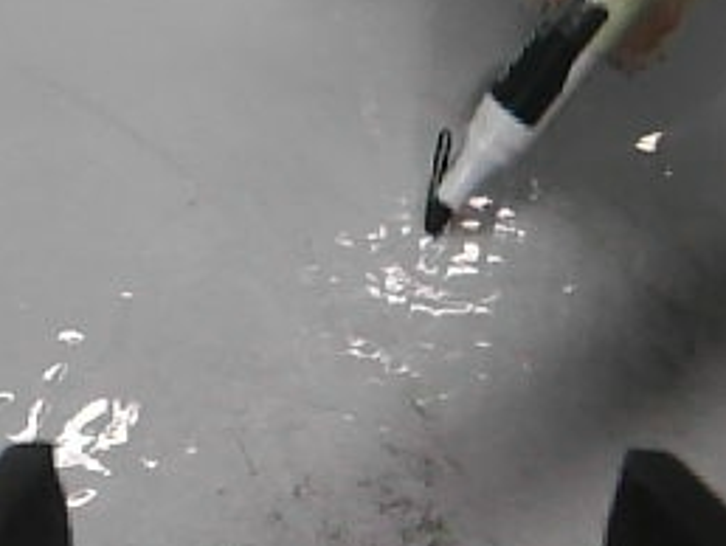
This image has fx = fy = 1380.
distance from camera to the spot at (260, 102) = 27cm
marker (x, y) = (530, 83)
